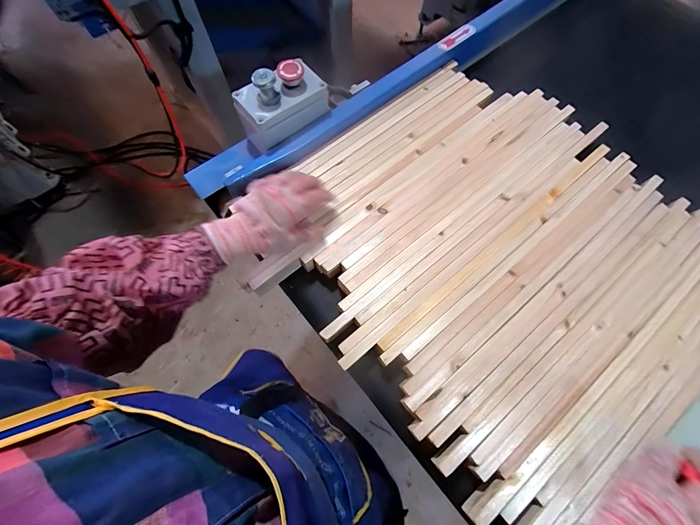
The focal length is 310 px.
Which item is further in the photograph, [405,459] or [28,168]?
[28,168]

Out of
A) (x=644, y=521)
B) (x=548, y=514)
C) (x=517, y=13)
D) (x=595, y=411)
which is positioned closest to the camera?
(x=644, y=521)

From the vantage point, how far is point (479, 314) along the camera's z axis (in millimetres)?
427

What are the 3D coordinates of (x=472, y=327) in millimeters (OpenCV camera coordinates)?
(164, 87, 421)

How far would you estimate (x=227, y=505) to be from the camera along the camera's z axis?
19.1 cm

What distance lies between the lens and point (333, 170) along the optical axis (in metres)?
0.504

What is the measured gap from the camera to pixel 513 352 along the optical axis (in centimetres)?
40.8

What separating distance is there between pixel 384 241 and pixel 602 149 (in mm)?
404

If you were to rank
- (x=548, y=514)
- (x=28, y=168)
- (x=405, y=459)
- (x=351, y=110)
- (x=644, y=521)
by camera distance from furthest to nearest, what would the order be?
(x=28, y=168) > (x=405, y=459) > (x=351, y=110) > (x=548, y=514) > (x=644, y=521)

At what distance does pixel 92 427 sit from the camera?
193 mm

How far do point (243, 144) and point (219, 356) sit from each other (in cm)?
101.7

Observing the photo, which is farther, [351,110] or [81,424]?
[351,110]

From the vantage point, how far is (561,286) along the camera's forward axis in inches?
17.15

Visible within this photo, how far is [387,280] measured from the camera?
445 millimetres

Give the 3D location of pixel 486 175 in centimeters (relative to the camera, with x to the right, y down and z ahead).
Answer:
(21.9, -13.9, 50.4)

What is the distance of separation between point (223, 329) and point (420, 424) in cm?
111.9

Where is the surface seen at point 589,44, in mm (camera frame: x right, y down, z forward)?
(502, -455, 659)

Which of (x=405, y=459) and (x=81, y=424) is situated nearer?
(x=81, y=424)

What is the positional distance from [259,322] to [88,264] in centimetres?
101.6

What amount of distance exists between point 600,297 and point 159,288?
1.820ft

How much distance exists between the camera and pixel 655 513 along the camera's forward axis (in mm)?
261

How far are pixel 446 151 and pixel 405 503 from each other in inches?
44.95

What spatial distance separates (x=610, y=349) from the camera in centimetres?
40.9
